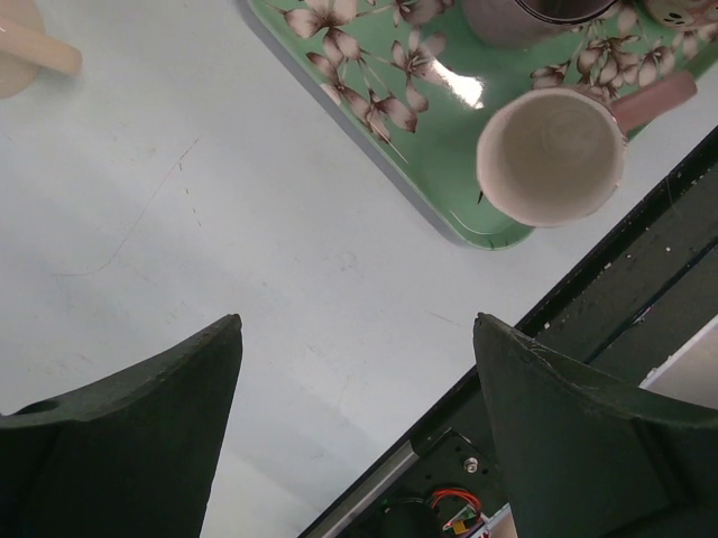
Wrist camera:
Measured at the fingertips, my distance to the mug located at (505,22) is 10 inches.
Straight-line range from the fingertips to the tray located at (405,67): 10 inches.
